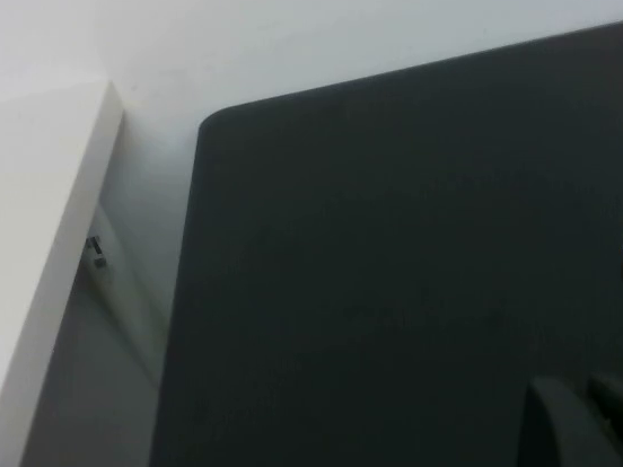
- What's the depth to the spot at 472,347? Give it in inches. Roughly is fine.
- Approx. 17 inches.
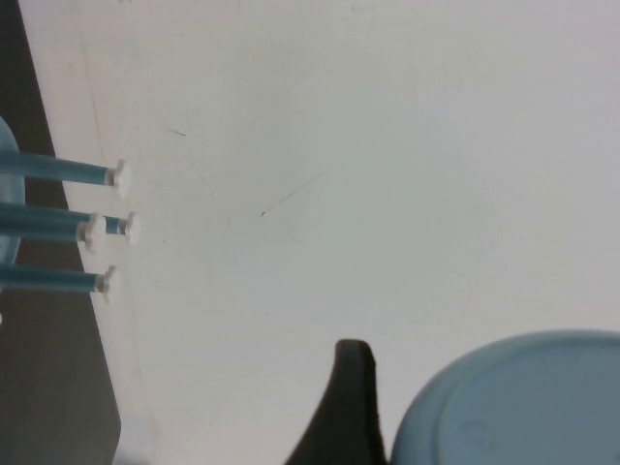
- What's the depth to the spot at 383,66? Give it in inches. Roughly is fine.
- Approx. 24 inches.
